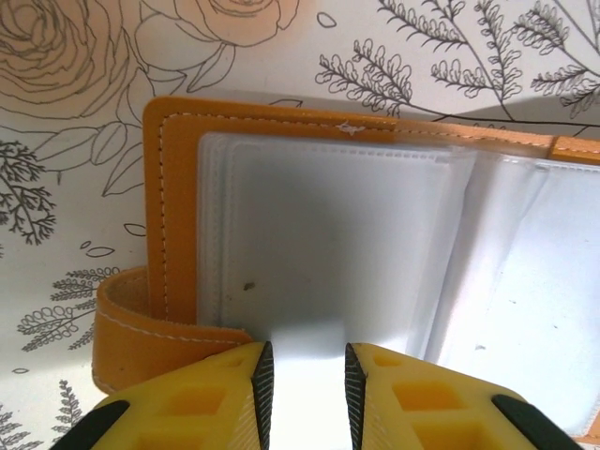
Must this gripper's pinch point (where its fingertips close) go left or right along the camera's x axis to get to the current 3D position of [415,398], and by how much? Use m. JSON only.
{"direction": "right", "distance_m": 0.020}

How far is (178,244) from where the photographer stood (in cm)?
8.2

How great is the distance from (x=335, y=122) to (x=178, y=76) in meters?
0.036

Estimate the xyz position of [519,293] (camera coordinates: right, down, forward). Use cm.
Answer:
(6.4, 2.0, 10.6)

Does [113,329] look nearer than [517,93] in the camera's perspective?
Yes

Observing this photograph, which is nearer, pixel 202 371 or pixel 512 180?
pixel 202 371

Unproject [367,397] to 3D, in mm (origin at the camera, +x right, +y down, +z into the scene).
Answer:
(12, 32, 68)

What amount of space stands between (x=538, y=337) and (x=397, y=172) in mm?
74

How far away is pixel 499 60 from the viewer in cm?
9.5

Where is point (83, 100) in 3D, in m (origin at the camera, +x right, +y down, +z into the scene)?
(-0.046, -0.026, 0.076)

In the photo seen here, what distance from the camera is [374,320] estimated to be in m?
0.101

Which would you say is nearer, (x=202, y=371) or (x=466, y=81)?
(x=202, y=371)

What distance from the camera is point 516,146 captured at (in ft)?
0.301

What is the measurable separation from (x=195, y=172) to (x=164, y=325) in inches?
1.32

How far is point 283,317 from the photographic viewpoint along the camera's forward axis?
0.304ft

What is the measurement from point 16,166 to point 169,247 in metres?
0.036

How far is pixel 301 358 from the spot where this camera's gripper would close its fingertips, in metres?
0.006

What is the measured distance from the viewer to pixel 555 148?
91 mm

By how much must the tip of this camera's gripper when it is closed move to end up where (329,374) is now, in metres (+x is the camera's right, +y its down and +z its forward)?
(0.006, 0.008, 0.010)

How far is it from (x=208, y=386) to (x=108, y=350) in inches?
1.04

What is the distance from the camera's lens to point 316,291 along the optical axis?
9.3cm

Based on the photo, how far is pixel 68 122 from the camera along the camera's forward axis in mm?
77

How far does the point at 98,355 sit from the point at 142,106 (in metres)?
0.056

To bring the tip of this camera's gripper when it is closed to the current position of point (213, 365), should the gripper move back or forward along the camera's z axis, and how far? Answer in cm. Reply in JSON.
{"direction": "back", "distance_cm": 1.8}

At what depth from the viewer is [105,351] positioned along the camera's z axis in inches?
3.11
